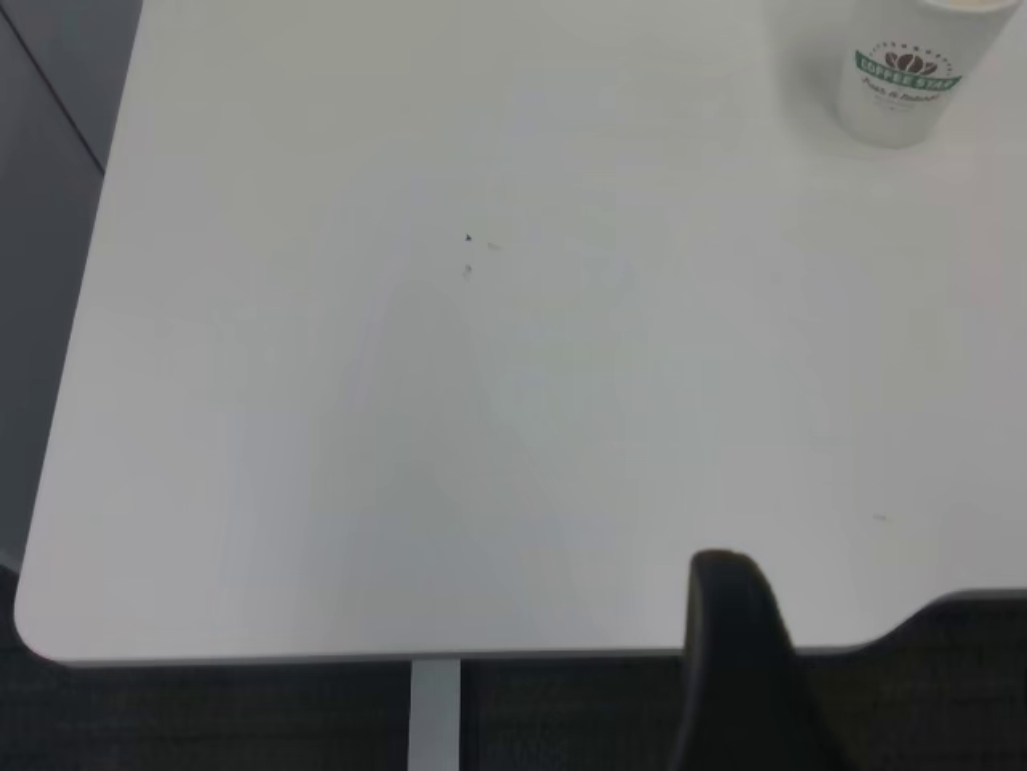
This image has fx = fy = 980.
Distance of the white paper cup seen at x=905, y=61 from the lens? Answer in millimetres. About 523 millimetres from the camera.
